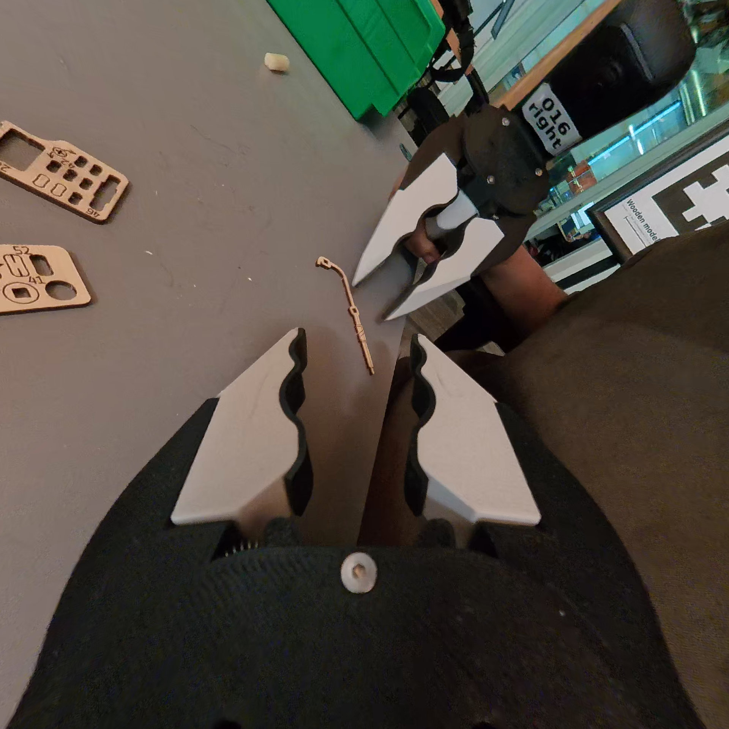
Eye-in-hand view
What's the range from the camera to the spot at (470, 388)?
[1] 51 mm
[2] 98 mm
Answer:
2
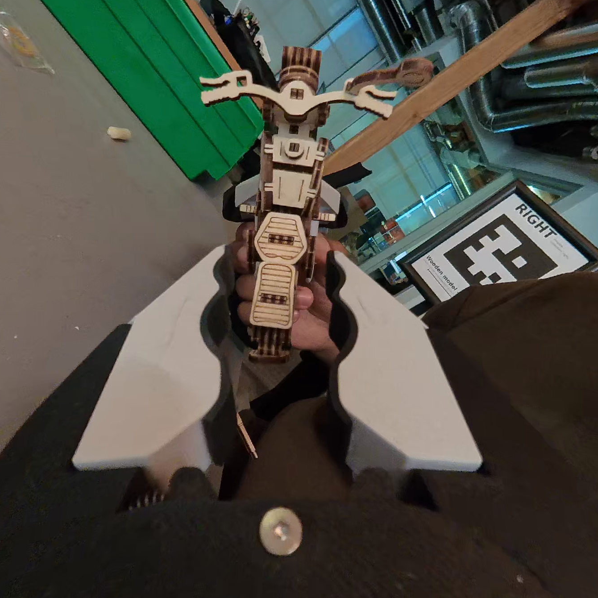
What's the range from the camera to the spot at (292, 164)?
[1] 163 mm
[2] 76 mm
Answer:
1
